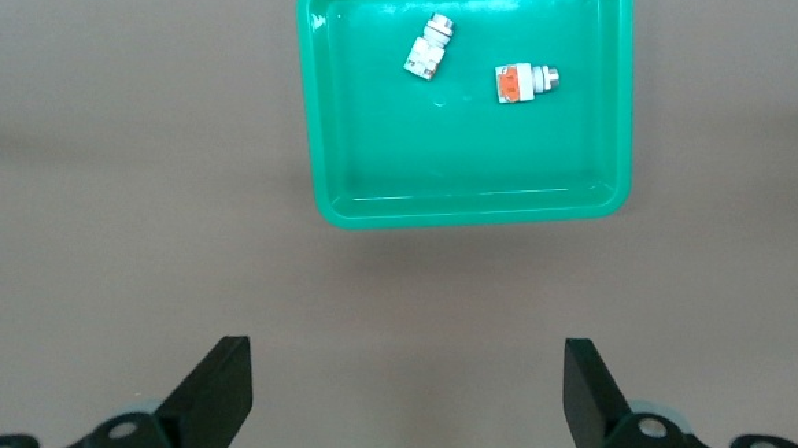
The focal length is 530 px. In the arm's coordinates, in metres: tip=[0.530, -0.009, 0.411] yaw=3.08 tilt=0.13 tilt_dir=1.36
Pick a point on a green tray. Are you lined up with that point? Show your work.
Green tray: pixel (466, 163)
Spot straight below the gripper: (440, 126)
Gap right in the image ≈ 0.028 m
Gap up in the image ≈ -0.041 m
Image right, in the arm's axes = (cos(yaw), sin(yaw)) = (cos(3.08), sin(3.08)) = (-0.998, 0.062)
Image up, in the arm's axes = (-sin(yaw), cos(yaw)) = (-0.062, -0.998)
Move = gap right × image right + gap up × image up = 0.028 × (-0.998, 0.062) + (-0.041) × (-0.062, -0.998) = (-0.025, 0.043) m
Target = tip + move = (0.530, -0.009) + (-0.025, 0.043) = (0.505, 0.034) m
Length of the move = √((-0.025)² + 0.043²) = 0.050 m
Lined up (within 0.02 m)? 0.050 ≥ 0.02, so no
